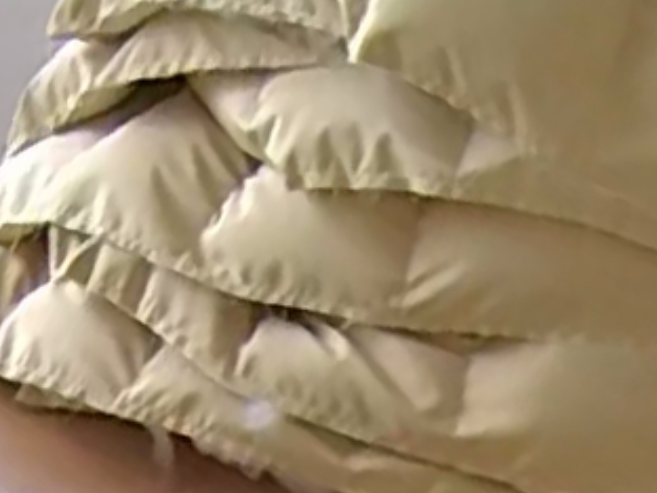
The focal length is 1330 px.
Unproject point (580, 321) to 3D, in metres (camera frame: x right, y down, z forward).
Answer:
(0.133, 0.039, 0.747)

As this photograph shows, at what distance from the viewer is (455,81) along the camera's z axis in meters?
0.73

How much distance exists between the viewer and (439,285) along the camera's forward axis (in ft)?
2.48

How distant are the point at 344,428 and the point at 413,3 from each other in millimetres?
237

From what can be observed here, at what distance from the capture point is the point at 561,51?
71.3 centimetres

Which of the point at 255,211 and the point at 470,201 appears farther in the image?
the point at 255,211

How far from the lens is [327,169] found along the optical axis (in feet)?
2.50

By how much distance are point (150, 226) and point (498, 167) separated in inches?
8.85

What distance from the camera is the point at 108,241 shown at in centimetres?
83.8

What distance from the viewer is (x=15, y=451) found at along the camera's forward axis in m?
0.88

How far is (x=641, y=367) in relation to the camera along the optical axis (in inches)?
28.68

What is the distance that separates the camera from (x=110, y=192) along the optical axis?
847 millimetres

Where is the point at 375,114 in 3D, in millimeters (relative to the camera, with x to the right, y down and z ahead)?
(26, -74, 752)

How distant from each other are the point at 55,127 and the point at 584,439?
1.511ft

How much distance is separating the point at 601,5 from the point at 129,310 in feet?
1.08

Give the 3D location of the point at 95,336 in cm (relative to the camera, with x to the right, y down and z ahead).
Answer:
(-14.4, 5.6, 82.2)

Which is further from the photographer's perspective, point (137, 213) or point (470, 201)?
point (137, 213)

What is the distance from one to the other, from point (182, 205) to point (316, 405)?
162 mm

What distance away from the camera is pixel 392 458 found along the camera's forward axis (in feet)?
2.47

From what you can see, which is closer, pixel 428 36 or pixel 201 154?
pixel 428 36

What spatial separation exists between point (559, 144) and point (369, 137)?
0.10m
